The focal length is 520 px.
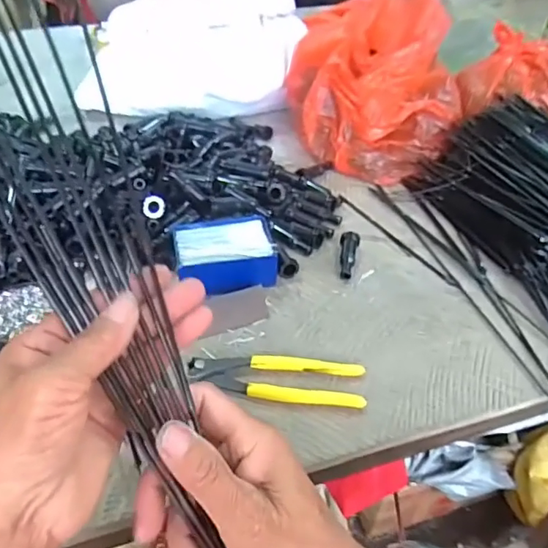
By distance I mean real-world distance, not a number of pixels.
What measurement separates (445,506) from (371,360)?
0.853 meters

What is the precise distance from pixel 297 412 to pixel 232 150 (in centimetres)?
42.9

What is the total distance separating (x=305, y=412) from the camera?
1.546 ft

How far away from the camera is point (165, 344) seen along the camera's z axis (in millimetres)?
264

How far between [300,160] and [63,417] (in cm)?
67.7

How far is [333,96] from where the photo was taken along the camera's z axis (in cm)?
81.1

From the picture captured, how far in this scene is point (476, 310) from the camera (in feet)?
1.898

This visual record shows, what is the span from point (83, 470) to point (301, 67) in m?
0.771

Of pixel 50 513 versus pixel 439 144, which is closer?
pixel 50 513

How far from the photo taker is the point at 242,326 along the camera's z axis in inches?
21.71

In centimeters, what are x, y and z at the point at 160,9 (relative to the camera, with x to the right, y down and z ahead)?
(-18.7, -43.6, 85.6)

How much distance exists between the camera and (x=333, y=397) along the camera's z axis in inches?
18.71

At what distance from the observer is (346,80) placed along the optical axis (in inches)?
31.78

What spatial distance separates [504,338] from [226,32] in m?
0.662

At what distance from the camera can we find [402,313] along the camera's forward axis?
567 mm

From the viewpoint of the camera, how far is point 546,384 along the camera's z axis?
502 mm

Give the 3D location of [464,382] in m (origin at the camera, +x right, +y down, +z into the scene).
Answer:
(0.182, 0.104, 0.504)

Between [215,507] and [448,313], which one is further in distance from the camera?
[448,313]

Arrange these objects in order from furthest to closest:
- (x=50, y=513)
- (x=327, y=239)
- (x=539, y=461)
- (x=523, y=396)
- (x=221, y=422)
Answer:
1. (x=539, y=461)
2. (x=327, y=239)
3. (x=523, y=396)
4. (x=221, y=422)
5. (x=50, y=513)

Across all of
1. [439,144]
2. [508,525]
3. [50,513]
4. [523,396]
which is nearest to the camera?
[50,513]

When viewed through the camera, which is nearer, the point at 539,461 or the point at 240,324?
the point at 240,324

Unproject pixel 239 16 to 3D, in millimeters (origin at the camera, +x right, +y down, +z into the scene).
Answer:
(-57, -429, 866)

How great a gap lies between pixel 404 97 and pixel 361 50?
122mm
